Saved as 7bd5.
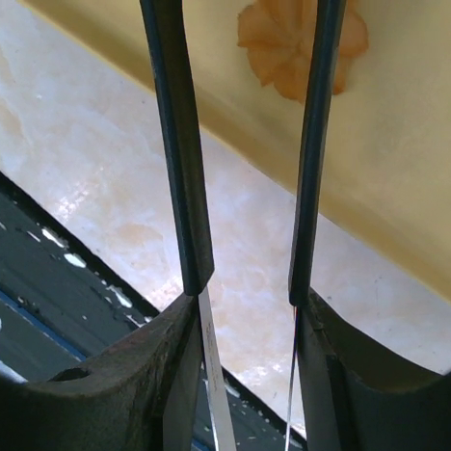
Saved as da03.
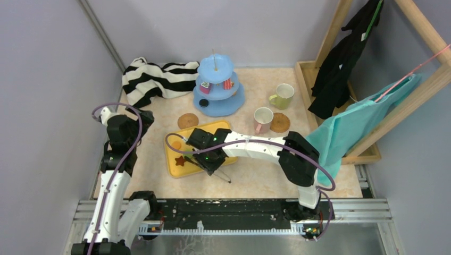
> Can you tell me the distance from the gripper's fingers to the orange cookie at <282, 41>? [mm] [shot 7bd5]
84 mm.
